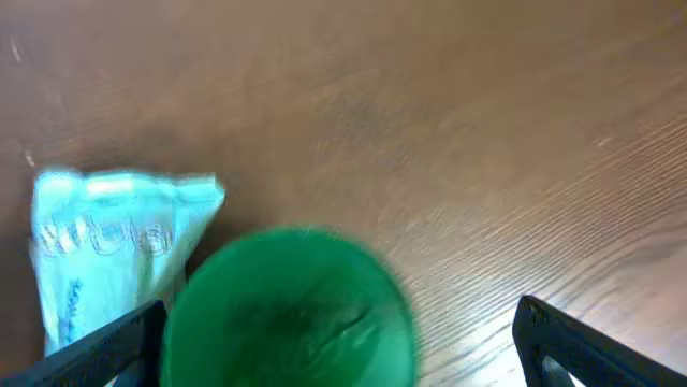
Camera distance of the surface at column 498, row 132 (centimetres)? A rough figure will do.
around 21 cm
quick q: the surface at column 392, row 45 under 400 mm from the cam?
yep
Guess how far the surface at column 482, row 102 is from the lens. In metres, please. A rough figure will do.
around 0.21 m
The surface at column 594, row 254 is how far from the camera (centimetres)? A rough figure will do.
around 21 cm
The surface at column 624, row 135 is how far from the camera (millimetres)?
around 231 mm
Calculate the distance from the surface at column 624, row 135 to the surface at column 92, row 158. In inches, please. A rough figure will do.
around 12 in
